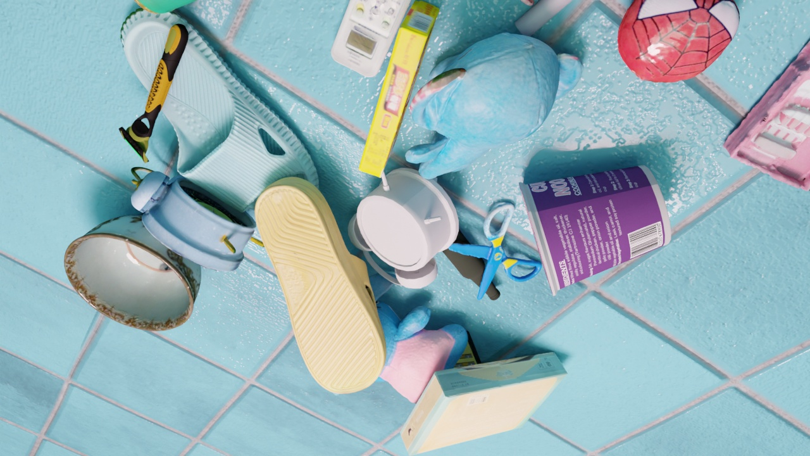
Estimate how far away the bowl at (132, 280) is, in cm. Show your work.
Opposite edges: (81, 236), (185, 322)
True span parallel to the image plane ≈ 17.0 cm
Span in pixels = √((185 - 81)² + (322 - 236)²) = 135 px
Focal length ≈ 580 px
Depth = focal length × true span / span in pixels = 580 × 17.0 / 135 = 73.0 cm
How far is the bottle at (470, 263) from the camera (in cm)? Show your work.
Opposite edges: (455, 240), (499, 296)
True span parallel to the image plane ≈ 8.5 cm
Span in pixels = √((499 - 455)² + (296 - 240)²) = 71 px
Depth = focal length × true span / span in pixels = 580 × 8.5 / 71 = 69.4 cm
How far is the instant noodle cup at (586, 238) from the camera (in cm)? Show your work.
Opposite edges: (535, 239), (664, 201)
True span parallel to the image plane ≈ 13.9 cm
Span in pixels = √((664 - 535)² + (239 - 201)²) = 134 px
Depth = focal length × true span / span in pixels = 580 × 13.9 / 134 = 60.2 cm
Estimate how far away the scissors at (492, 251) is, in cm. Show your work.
Opposite edges: (496, 204), (531, 278)
True span parallel to the image plane ≈ 9.5 cm
Span in pixels = √((531 - 496)² + (278 - 204)²) = 82 px
Depth = focal length × true span / span in pixels = 580 × 9.5 / 82 = 67.2 cm
